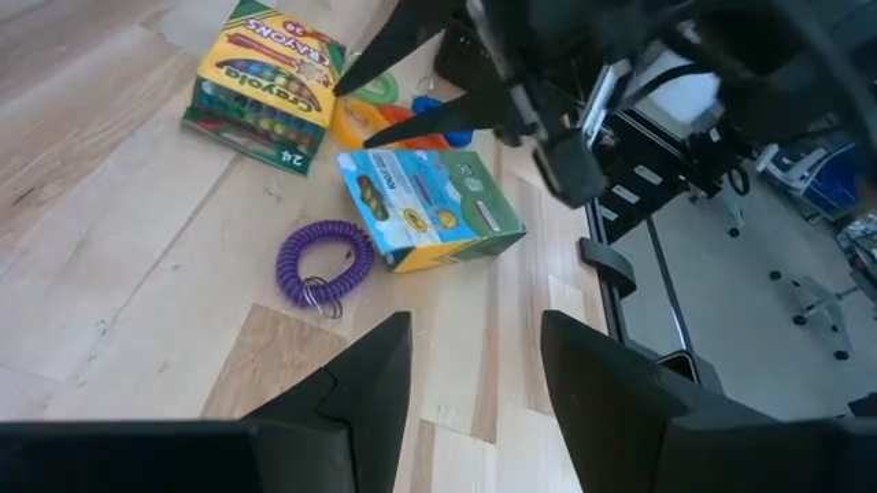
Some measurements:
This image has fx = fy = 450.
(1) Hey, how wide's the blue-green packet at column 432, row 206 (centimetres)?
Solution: Roughly 7.4 cm.
